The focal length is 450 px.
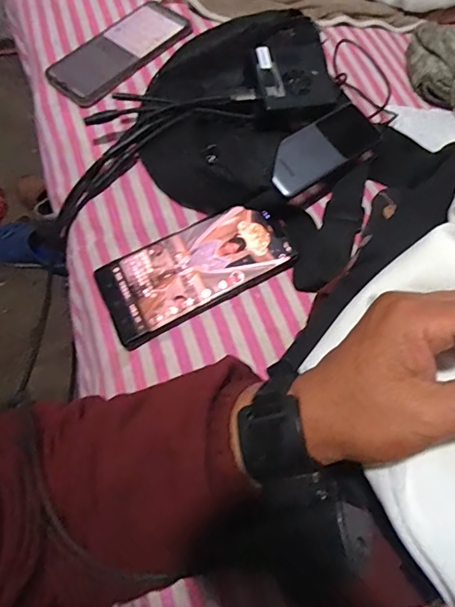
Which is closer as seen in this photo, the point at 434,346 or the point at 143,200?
the point at 434,346

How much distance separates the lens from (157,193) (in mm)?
429

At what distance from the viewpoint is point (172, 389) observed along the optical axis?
29.0 cm

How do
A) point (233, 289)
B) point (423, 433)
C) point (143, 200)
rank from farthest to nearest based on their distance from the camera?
point (143, 200), point (233, 289), point (423, 433)

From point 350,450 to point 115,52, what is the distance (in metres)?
0.477

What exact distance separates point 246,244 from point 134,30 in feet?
1.024

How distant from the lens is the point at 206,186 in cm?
41.5

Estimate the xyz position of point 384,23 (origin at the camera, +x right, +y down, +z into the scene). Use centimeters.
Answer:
(20.6, -37.0, 52.1)

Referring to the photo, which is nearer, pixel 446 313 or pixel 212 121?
pixel 446 313

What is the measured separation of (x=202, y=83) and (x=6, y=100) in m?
0.994

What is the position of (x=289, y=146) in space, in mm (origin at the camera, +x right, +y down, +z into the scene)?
(58, -146, 393)

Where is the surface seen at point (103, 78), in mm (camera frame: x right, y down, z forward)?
(-135, -247, 477)

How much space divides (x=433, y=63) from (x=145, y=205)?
1.204 feet

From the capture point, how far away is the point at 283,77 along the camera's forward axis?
40.9 cm

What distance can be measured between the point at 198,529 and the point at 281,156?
0.943ft

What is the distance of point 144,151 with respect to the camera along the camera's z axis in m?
0.433

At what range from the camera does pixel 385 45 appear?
0.525 meters

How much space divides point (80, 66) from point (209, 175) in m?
0.221

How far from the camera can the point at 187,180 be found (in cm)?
42.2

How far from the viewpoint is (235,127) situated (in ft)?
1.434

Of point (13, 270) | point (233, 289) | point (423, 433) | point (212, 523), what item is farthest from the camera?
point (13, 270)

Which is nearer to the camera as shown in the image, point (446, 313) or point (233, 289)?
point (446, 313)

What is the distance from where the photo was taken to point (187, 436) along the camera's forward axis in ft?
0.857
